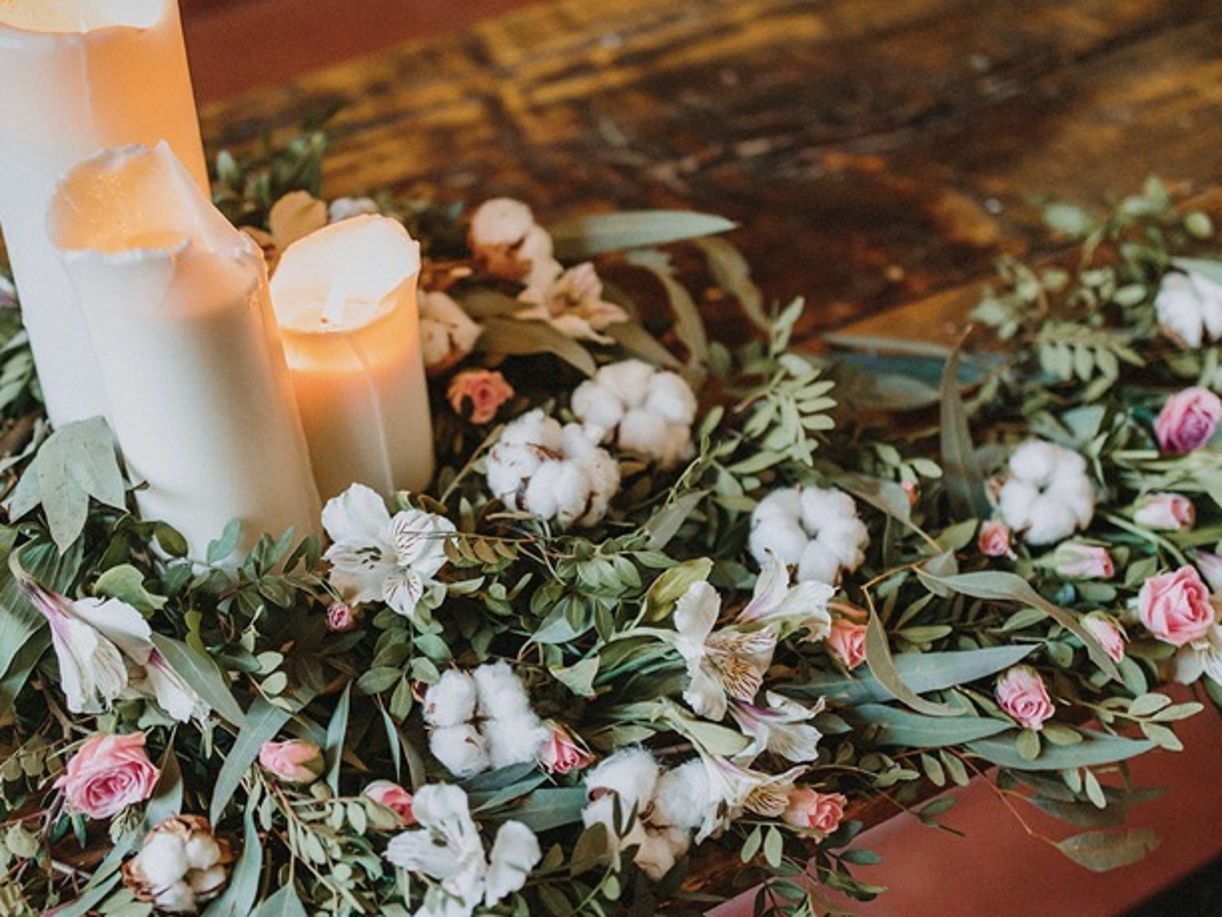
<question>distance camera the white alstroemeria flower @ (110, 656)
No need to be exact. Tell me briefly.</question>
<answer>From the viewpoint of this photo, the white alstroemeria flower @ (110, 656) is 27 inches away.</answer>
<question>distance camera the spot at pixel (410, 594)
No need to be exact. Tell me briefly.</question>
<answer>From the viewpoint of this photo, the spot at pixel (410, 594) is 28 inches away.</answer>
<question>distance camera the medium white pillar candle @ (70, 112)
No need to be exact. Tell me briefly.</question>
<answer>From the viewpoint of this photo, the medium white pillar candle @ (70, 112) is 26 inches away.</answer>
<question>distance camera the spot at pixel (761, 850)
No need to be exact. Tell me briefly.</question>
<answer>From the viewpoint of this photo, the spot at pixel (761, 850) is 28 inches away.</answer>
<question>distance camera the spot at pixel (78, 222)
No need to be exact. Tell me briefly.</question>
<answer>From the viewpoint of this photo, the spot at pixel (78, 222) is 25 inches away.</answer>
